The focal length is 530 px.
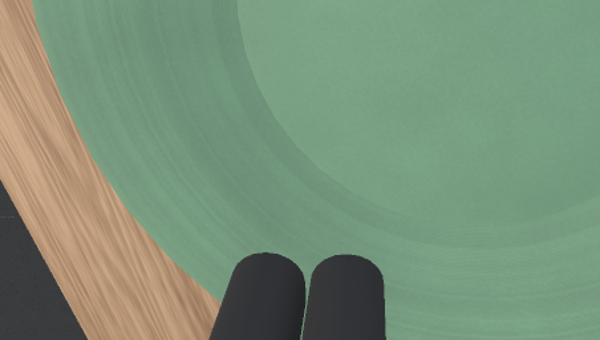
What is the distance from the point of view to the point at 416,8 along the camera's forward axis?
121 millimetres

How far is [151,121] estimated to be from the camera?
5.66 inches

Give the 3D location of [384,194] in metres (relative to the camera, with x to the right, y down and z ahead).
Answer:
(0.023, 0.007, 0.145)

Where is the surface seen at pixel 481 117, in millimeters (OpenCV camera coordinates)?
(45, -13, 127)

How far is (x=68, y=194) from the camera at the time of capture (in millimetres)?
190

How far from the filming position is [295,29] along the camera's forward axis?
0.133 meters

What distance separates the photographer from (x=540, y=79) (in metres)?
0.118

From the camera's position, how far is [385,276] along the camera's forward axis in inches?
5.85

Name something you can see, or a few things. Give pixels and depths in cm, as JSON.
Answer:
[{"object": "plate", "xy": [502, 77], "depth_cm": 12.1}]

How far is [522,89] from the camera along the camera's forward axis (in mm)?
121

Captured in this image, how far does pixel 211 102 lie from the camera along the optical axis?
0.144 meters
